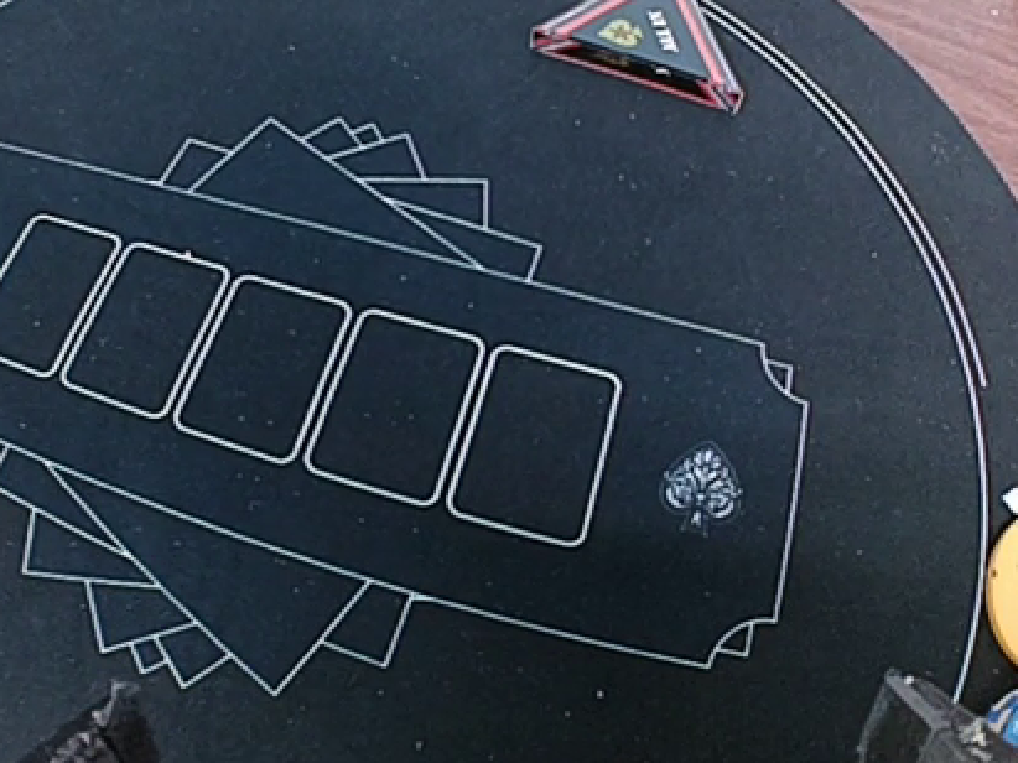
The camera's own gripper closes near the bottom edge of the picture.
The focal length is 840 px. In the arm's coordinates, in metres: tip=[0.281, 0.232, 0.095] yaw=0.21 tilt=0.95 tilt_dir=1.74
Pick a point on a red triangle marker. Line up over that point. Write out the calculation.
Red triangle marker: at (645, 33)
Spot straight below the gripper: (499, 750)
Error right in the image ~ 0.050 m
Error up in the image ~ 0.209 m
Image right, in the arm's axes = (cos(yaw), sin(yaw)) = (cos(0.21), sin(0.21)) = (0.978, 0.208)
Image up, in the arm's axes = (-sin(yaw), cos(yaw)) = (-0.208, 0.978)
Move = error right * image right + error up * image up = 0.050 * (0.978, 0.208) + 0.209 * (-0.208, 0.978) = (0.005, 0.215) m
New position = tip + move = (0.281, 0.232) + (0.005, 0.215) = (0.286, 0.447) m
Distance to move = sqrt(0.005**2 + 0.215**2) = 0.215 m
Already lined up (within 0.02 m)? 0.215 >= 0.02, so no
